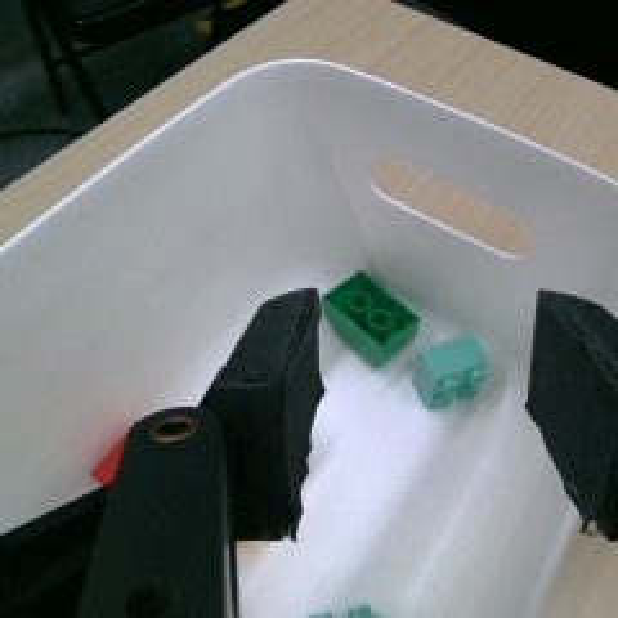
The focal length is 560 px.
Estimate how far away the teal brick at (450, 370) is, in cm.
29.5
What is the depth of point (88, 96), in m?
1.020
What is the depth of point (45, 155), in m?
1.294
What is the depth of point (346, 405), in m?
0.302
